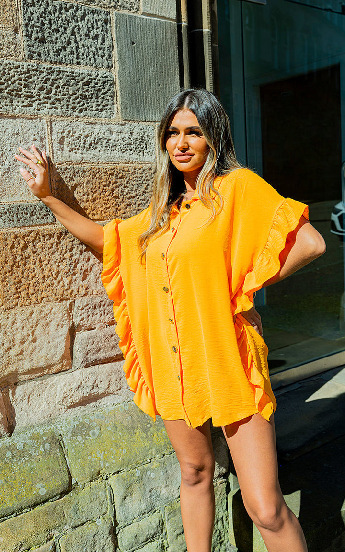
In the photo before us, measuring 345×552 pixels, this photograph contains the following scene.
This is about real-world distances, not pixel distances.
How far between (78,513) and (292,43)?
3592 millimetres

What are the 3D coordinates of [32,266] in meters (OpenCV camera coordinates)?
(-0.59, -0.04, 2.04)

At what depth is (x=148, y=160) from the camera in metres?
2.29

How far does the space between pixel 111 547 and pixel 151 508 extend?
0.25m

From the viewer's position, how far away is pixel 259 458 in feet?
5.97

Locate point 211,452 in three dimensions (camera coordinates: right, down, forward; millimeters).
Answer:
(166, 760, 2074)

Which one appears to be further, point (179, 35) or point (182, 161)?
point (179, 35)

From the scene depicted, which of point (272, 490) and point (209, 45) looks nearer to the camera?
point (272, 490)

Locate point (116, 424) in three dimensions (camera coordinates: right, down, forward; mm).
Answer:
(-263, 696, 2250)

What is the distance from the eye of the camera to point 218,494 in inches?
100

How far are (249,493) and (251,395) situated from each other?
1.21 ft

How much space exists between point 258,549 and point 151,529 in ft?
1.94

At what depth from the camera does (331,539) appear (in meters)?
2.40

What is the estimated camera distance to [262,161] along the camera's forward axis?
12.1 feet

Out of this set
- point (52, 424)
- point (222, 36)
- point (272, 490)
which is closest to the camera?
point (272, 490)

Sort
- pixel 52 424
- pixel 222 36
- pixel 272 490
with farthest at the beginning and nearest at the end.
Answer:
1. pixel 222 36
2. pixel 52 424
3. pixel 272 490

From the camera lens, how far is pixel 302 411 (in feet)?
10.9

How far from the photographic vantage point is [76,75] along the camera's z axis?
6.73 feet

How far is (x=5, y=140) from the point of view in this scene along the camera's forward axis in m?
1.92

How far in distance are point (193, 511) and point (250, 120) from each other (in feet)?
8.69

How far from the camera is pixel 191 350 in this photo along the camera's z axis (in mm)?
1920

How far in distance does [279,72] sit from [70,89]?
7.41ft

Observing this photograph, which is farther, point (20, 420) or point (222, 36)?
point (222, 36)
